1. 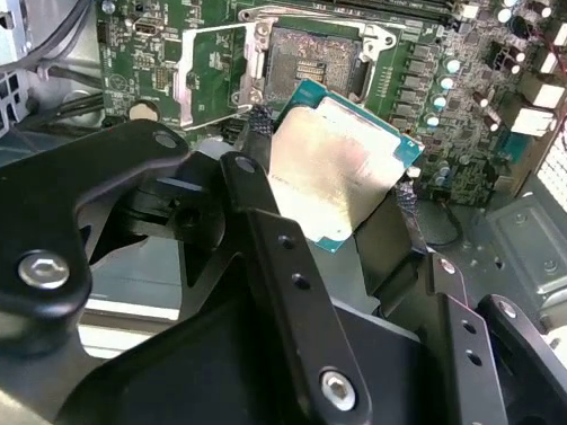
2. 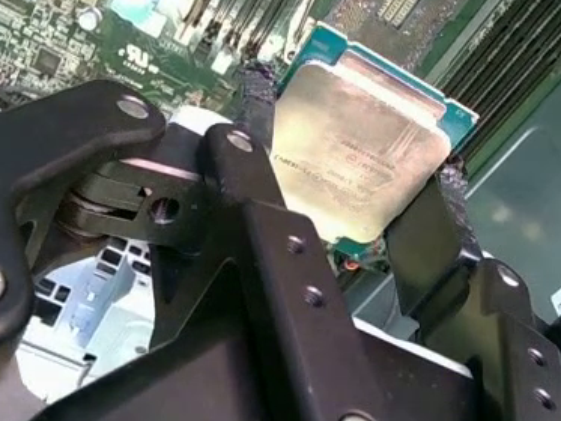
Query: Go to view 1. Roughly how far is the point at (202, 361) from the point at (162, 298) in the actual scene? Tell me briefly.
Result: Roughly 178 millimeters.
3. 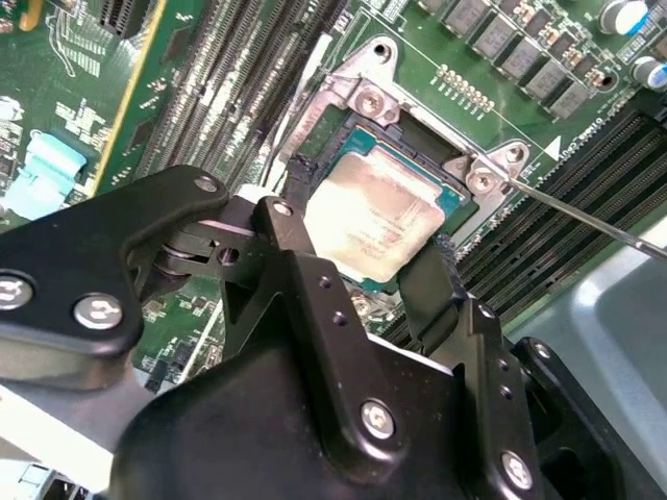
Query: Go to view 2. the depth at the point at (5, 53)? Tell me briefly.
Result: 295 millimeters or so.
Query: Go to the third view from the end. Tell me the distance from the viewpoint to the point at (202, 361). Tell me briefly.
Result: Estimated at 65 millimeters.
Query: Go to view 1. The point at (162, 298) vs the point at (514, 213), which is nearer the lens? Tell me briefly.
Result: the point at (162, 298)
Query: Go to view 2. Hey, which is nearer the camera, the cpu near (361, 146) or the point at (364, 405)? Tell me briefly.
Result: The point at (364, 405) is nearer the lens.
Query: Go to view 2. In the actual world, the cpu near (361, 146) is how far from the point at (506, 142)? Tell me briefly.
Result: Around 194 millimeters, point to point.
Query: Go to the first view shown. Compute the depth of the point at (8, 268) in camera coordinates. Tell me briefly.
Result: Roughly 63 millimeters.
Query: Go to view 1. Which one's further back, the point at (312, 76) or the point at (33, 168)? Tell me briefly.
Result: It would be the point at (312, 76).
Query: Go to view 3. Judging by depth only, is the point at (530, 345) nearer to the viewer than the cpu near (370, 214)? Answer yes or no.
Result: Yes
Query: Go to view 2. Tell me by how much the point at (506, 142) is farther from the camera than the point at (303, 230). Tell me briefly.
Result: About 217 millimeters.
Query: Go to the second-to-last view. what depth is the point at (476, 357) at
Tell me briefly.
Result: 98 millimeters or so.
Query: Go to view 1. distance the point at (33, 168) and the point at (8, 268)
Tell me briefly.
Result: approx 25 millimeters
